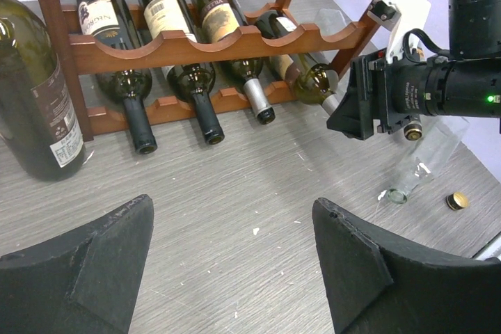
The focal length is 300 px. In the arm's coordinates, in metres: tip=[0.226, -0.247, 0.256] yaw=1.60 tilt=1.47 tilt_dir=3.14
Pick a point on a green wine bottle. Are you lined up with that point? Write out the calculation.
Green wine bottle: pixel (303, 69)
Where the gripper would land if lowered vertically: (179, 297)
Offset right in the picture: about 0.151 m
Offset up in the picture: about 0.327 m
Picture right, in the arm's axes = (cos(yaw), sin(yaw)) = (cos(1.60), sin(1.60)) = (-0.029, 1.000)
Picture up, in the arm's axes = (-sin(yaw), cos(yaw)) = (-1.000, -0.029)
Move = offset right * picture right + offset up * picture up = 0.151 * (-0.029, 1.000) + 0.327 * (-1.000, -0.029) = (-0.331, 0.142) m
New position = tip + move = (0.226, -0.247) + (-0.331, 0.142) = (-0.105, -0.105) m
Length of the move = sqrt((-0.331)^2 + 0.142^2) = 0.360 m
Lined up (within 0.02 m)? 0.360 >= 0.02, so no
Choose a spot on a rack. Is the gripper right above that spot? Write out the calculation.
Rack: pixel (86, 57)
Where the gripper would land if lowered vertically: (179, 297)
Offset right in the picture: about -0.130 m
Offset up in the picture: about 0.196 m
Picture right, in the arm's axes = (cos(yaw), sin(yaw)) = (cos(1.60), sin(1.60)) = (-0.029, 1.000)
Picture up, in the arm's axes = (-sin(yaw), cos(yaw)) = (-1.000, -0.029)
Move = offset right * picture right + offset up * picture up = -0.130 * (-0.029, 1.000) + 0.196 * (-1.000, -0.029) = (-0.192, -0.136) m
New position = tip + move = (0.226, -0.247) + (-0.192, -0.136) = (0.034, -0.383) m
Length of the move = sqrt((-0.192)^2 + (-0.136)^2) = 0.235 m
Lined up (within 0.02 m)? 0.235 >= 0.02, so no
